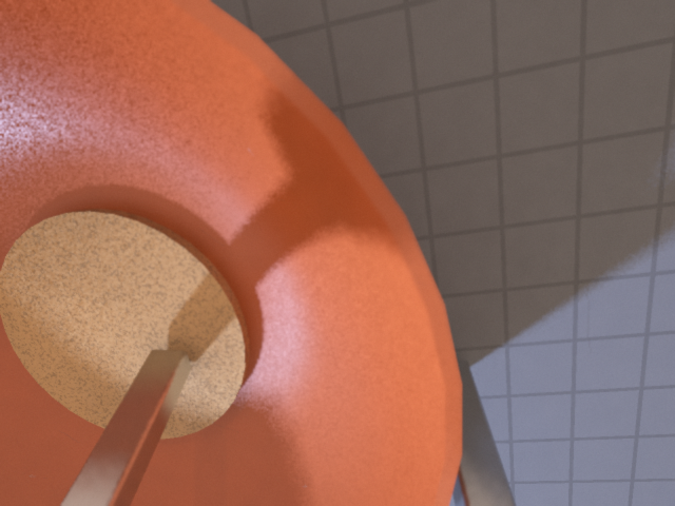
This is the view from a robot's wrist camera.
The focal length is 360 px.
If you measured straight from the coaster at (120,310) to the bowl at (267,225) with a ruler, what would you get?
5.9 cm.

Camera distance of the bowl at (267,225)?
9.8 cm.

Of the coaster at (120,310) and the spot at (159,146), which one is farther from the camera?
The coaster at (120,310).

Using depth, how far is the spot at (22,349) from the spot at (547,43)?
18.5 cm.

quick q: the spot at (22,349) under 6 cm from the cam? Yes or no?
No.

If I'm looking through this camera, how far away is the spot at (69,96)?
8.6 cm.

